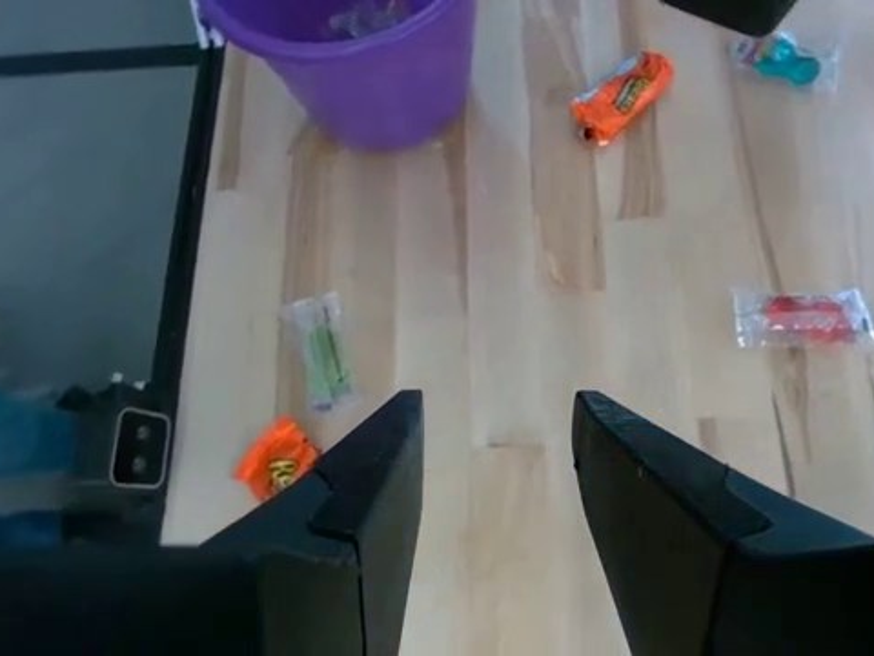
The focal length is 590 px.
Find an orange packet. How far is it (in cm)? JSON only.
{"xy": [603, 110], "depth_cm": 39.0}
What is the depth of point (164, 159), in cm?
147.0
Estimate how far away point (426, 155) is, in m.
0.411
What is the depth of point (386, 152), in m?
0.414
